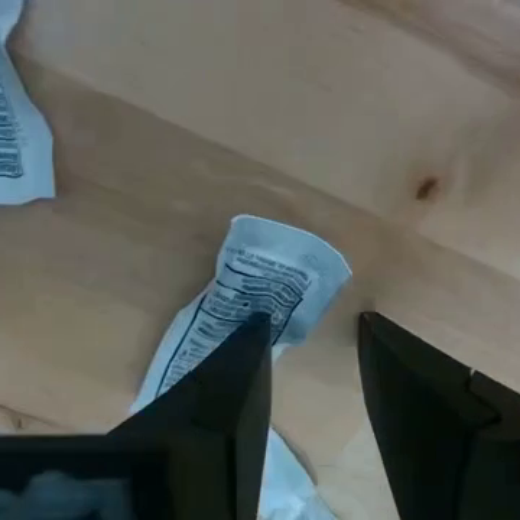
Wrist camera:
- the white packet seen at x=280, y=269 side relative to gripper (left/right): left
